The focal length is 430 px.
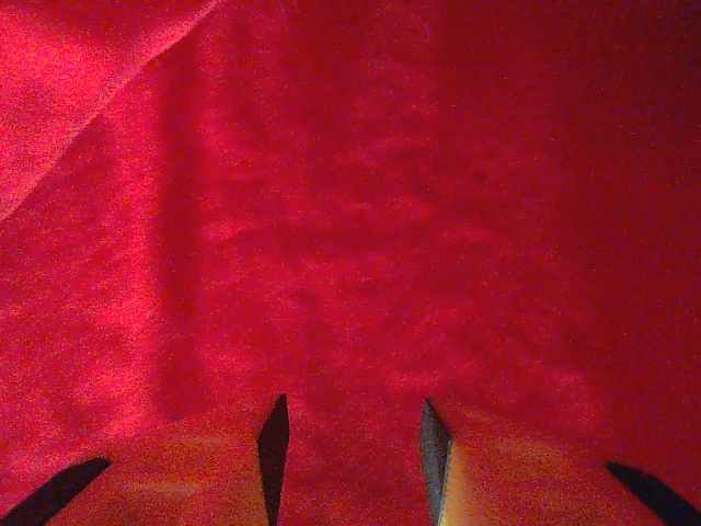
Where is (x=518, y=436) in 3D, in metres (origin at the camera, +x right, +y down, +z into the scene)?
(0.029, 0.029, 0.072)

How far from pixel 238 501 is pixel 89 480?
21 millimetres

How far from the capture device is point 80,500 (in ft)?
0.182

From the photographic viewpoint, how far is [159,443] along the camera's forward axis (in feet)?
0.229

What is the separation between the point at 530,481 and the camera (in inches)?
2.40

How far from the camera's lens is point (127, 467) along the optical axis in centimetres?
6.3

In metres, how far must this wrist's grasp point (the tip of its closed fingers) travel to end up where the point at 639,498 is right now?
0.053

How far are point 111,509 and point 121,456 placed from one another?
0.012 meters

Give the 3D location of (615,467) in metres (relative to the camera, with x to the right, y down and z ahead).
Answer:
(0.040, 0.031, 0.064)

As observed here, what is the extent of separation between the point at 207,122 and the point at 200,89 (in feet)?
0.052

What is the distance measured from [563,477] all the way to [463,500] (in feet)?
0.048

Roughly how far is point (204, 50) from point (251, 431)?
0.143 metres

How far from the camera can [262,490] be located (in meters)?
0.072

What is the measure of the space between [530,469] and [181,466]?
0.054m

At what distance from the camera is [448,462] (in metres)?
0.070

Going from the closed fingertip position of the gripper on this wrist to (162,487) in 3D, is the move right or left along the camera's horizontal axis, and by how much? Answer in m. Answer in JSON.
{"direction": "left", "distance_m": 0.027}

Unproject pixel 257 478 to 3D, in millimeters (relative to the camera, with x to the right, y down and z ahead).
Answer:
(-15, 35, 69)

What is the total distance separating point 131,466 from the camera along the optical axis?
0.206 feet

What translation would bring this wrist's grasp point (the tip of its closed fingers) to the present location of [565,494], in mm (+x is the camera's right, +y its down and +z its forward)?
(28, -2, -36)

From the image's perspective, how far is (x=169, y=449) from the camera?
6.9cm

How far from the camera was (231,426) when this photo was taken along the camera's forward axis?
0.247ft
